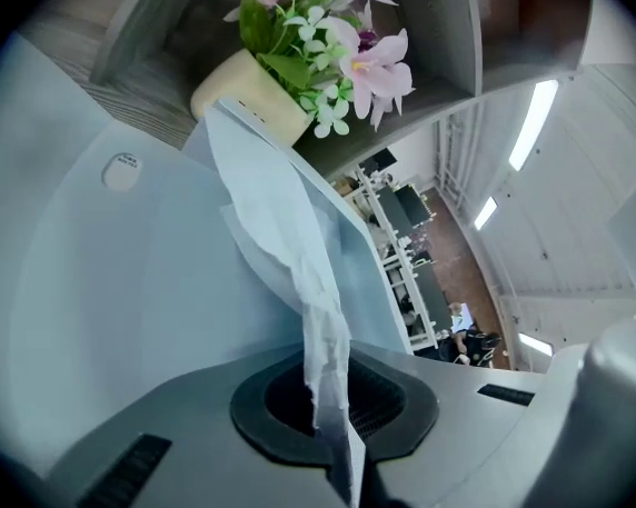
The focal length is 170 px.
1. Say the depth of point (346,136). Answer in feet. Return JSON.
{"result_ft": 0.6}
2. I want to know how far point (465,190) is from point (414,320). Answer in feet. Return JSON.
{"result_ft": 11.4}
3. Report the depth value at point (430,326). Answer in feet. Return JSON.
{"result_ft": 5.4}
4. I want to know how far point (414,320) is from the camera. Answer in feet. Return JSON.
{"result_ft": 7.1}
